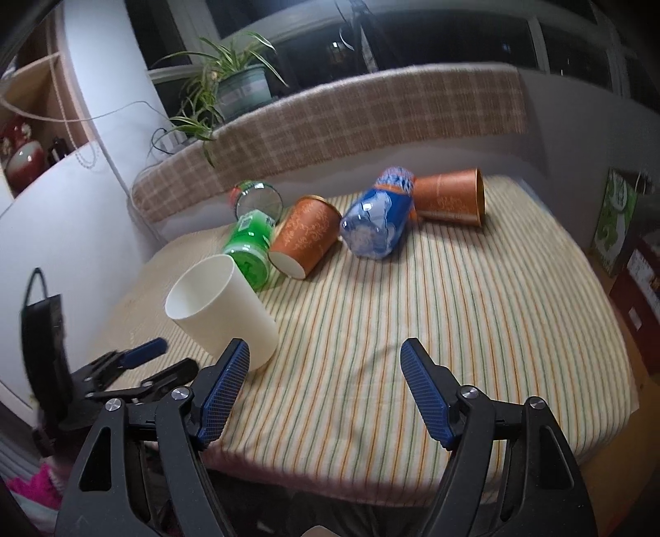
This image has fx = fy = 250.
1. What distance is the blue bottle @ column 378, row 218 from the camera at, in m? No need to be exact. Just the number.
0.25
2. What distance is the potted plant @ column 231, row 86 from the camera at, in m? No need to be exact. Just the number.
0.43
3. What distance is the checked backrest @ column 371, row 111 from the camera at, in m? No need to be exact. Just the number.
0.35
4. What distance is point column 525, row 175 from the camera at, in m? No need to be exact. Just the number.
0.36
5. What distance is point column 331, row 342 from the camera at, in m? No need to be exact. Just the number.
0.23
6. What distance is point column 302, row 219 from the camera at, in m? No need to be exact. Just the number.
0.29
